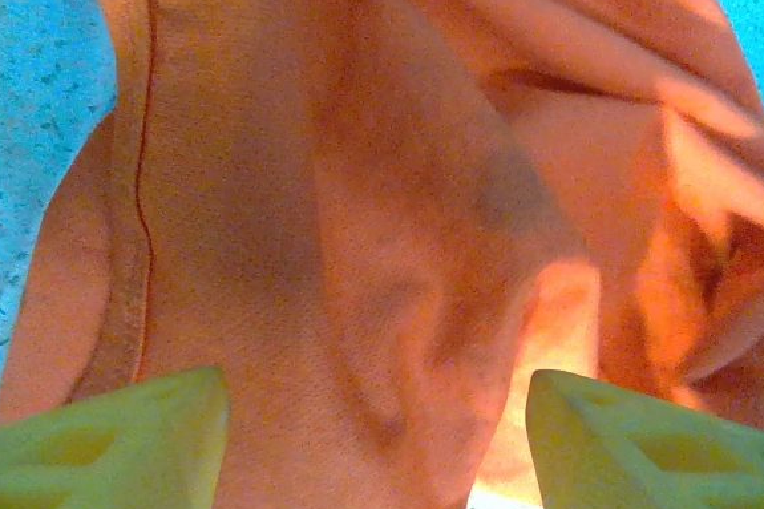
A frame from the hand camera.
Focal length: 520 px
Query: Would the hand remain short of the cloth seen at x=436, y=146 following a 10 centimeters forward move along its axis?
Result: No.
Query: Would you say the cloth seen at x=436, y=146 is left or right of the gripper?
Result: right
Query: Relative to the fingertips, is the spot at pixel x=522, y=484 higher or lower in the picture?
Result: Lower.
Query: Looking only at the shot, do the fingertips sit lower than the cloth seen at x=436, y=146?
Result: Yes.
